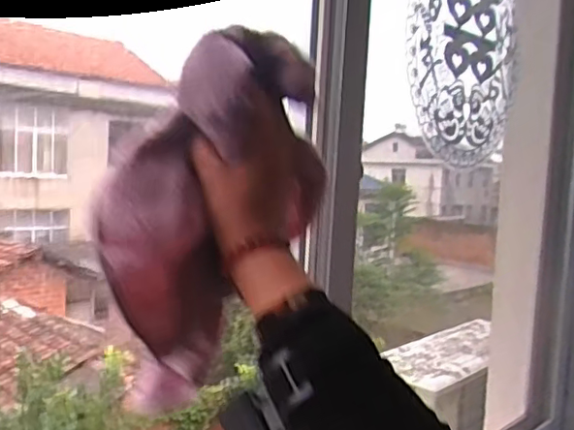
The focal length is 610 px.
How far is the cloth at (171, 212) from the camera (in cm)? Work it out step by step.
Edges: (274, 33), (143, 410)
Physical span ≈ 29.2 cm
Span in pixels = sqrt((274 - 143)^2 + (410 - 33)^2) = 399 px
Distance from the camera = focal length * physical span / span in pixels = 610 * 29.2 / 399 = 44.6 cm
